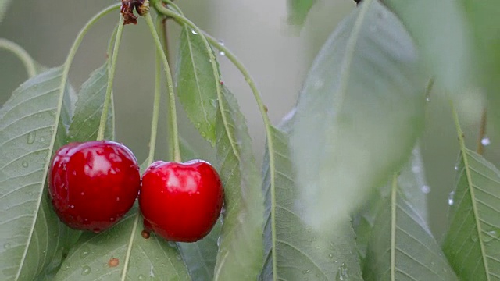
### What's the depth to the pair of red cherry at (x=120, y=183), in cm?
28 cm

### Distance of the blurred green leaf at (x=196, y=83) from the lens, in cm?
32 cm

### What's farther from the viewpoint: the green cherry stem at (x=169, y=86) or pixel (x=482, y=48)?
The green cherry stem at (x=169, y=86)

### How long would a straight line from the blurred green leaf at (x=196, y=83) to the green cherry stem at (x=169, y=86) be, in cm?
3 cm

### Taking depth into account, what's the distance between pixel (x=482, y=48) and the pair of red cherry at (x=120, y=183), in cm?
11 cm

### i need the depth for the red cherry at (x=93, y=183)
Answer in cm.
28 cm

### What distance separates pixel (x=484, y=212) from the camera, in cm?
32 cm

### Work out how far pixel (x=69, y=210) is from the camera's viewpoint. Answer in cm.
28 cm

